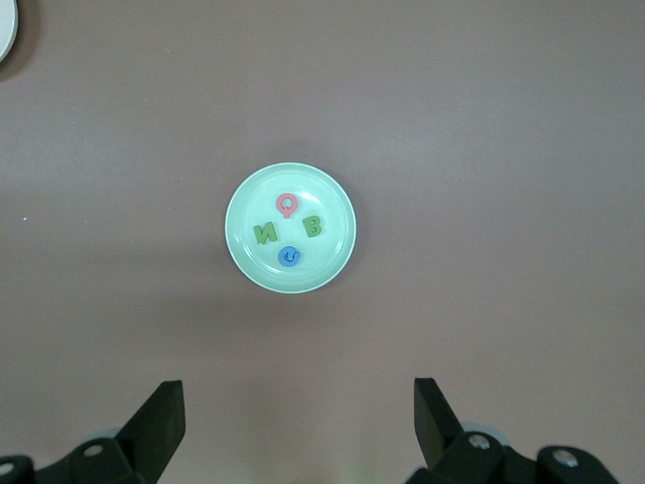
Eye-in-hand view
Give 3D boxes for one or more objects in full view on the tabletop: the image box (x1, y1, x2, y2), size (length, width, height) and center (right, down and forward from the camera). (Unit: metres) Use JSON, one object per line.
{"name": "turquoise plate", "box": [225, 162, 356, 293], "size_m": [0.193, 0.192, 0.021], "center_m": [-0.048, -0.021, 0.604]}

